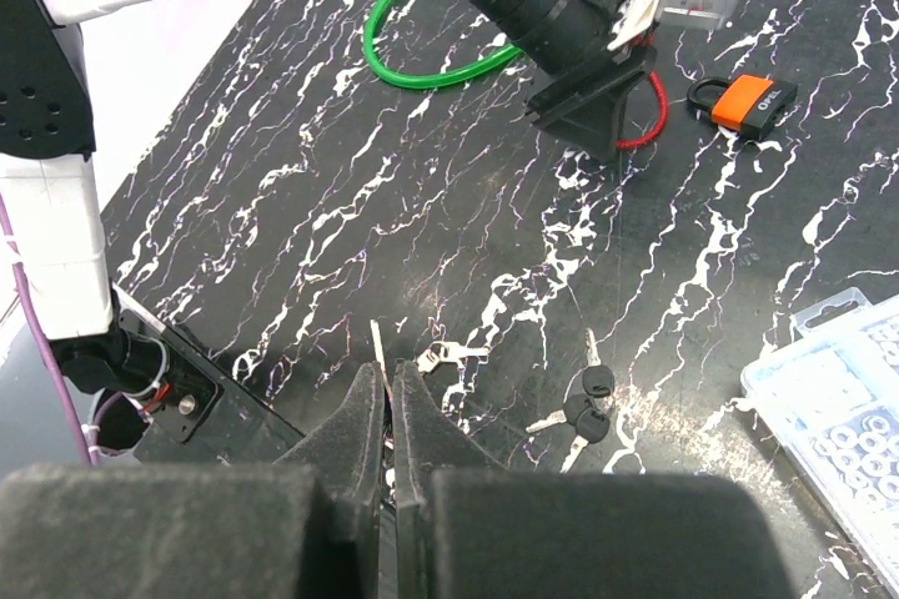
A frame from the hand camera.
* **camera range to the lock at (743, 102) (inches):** 16.5
